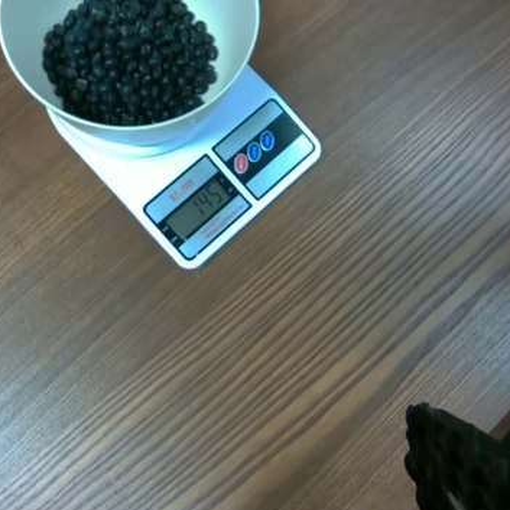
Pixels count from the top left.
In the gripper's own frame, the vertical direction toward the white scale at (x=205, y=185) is down.
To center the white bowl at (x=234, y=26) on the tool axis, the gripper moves 0.025 m right and 0.076 m up.
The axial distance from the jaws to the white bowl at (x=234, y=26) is 0.305 m.
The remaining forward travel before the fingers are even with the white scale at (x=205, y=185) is 0.283 m.
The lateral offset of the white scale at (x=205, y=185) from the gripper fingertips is 0.004 m right.
